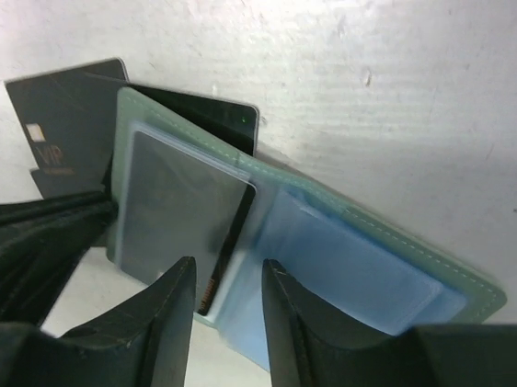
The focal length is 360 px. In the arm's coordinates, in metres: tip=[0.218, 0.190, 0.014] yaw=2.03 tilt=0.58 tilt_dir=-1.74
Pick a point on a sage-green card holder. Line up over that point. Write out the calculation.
Sage-green card holder: pixel (472, 285)
Going straight down, the gripper lands at: (236, 255)
Error right in the image ≈ 0.086 m
Error up in the image ≈ 0.013 m (measured parallel to the ground, though from here the point appears below the landing spot)
Image right, in the arm's axes = (cos(yaw), sin(yaw)) = (cos(2.03), sin(2.03)) = (-0.443, 0.896)
Image up, in the arm's axes = (-sin(yaw), cos(yaw)) = (-0.896, -0.443)
Move = error right * image right + error up * image up = 0.086 * (-0.443, 0.896) + 0.013 * (-0.896, -0.443) = (-0.050, 0.071) m
Target = tip + move = (0.218, 0.190) + (-0.050, 0.071) = (0.168, 0.261) m
Length of the move = sqrt((-0.050)^2 + 0.071^2) = 0.087 m
Lined up already (within 0.02 m)? 0.087 >= 0.02, so no
